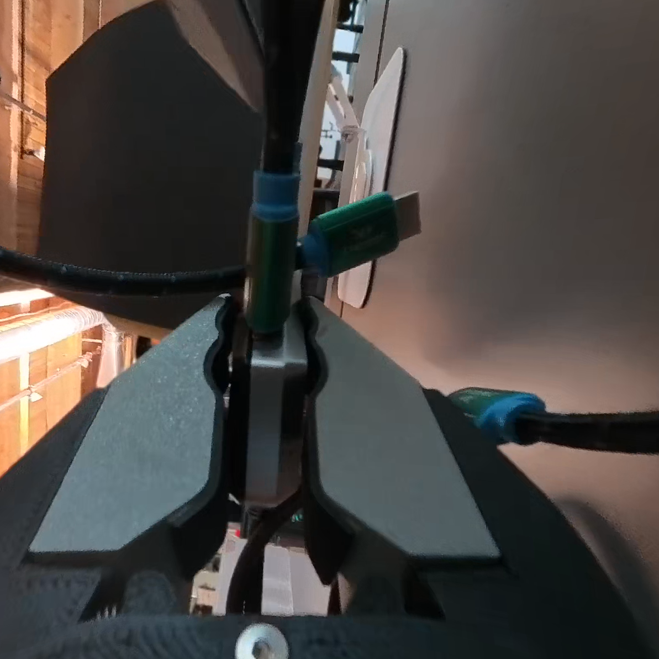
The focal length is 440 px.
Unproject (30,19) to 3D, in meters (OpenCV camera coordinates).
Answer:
(-2.964, -3.051, 4.065)

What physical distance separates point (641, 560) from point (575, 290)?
7.3cm

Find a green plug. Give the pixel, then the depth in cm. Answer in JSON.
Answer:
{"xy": [268, 265], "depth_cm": 9.8}

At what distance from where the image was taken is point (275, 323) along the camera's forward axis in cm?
10.4

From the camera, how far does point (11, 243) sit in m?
3.68

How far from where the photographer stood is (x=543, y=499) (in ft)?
0.25

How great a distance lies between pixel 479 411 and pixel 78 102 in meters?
0.57

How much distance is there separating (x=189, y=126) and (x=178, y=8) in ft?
0.98

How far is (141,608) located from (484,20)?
28.4 cm

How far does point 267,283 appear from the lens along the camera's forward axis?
0.326 ft

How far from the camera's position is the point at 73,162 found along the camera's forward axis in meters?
0.50

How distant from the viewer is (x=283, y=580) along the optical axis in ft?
1.02

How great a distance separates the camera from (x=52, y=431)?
0.248 feet

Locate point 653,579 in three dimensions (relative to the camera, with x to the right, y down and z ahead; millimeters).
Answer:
(69, 55, 108)

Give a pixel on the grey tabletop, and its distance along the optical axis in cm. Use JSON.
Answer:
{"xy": [596, 157], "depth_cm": 14.6}

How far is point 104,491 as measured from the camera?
6.7cm

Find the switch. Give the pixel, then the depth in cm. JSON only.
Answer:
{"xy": [274, 409], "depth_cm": 9.6}
